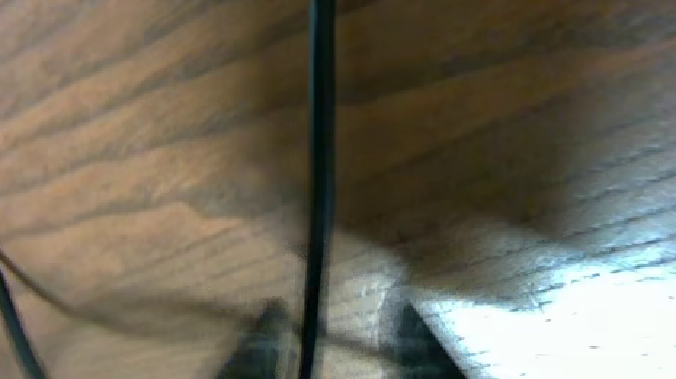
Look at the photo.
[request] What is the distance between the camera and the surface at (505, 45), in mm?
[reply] approximately 84 millimeters
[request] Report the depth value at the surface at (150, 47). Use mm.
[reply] approximately 108 millimeters
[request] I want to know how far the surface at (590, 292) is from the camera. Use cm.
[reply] approximately 9.4 centimeters
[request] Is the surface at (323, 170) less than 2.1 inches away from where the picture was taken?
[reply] no
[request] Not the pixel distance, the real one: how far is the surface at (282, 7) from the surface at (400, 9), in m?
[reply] approximately 0.024 meters
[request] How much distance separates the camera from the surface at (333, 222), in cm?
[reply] approximately 10.8 centimeters
